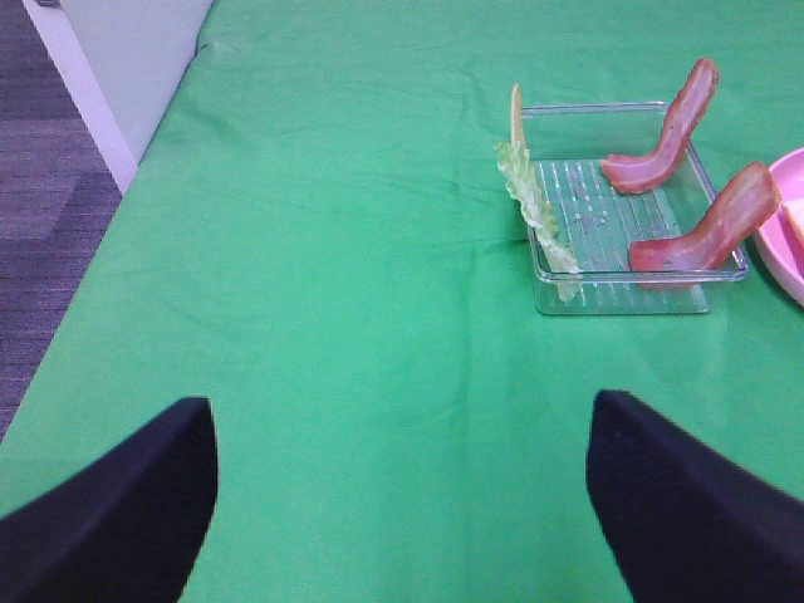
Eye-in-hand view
[request] Looking at this frame, should the TCP go left to align with the pink plate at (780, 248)?
[reply] no
[request] gripper pushed 130 mm where it points... still short of the pink plate?
[reply] yes
